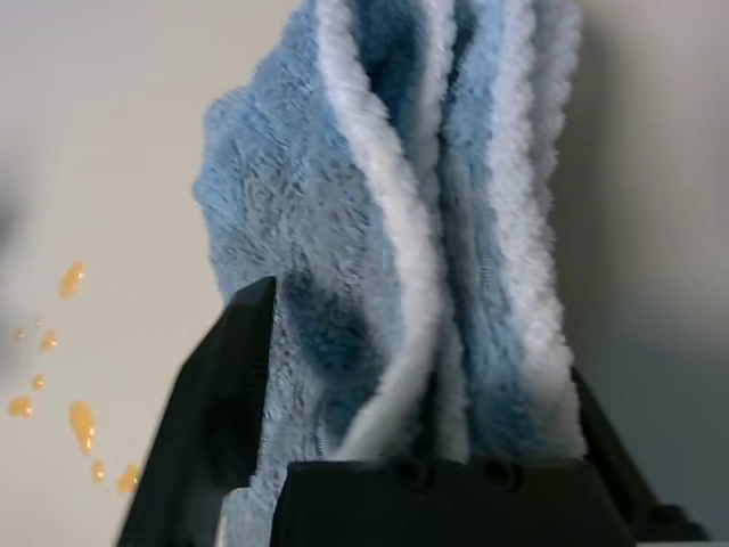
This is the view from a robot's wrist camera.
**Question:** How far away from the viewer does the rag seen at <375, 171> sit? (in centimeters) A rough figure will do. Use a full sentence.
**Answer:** The distance from the camera to the rag seen at <375, 171> is 10 centimeters.

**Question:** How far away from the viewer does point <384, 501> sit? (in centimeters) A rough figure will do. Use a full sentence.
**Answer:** The distance from the camera to point <384, 501> is 6 centimeters.

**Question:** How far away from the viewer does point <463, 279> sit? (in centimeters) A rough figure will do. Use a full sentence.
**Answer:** The distance from the camera to point <463, 279> is 10 centimeters.

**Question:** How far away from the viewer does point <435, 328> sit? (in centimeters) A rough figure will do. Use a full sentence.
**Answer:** The distance from the camera to point <435, 328> is 9 centimeters.

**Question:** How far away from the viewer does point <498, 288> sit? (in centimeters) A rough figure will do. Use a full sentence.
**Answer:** The distance from the camera to point <498, 288> is 9 centimeters.

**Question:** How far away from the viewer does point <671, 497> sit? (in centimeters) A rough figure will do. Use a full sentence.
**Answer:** The distance from the camera to point <671, 497> is 11 centimeters.

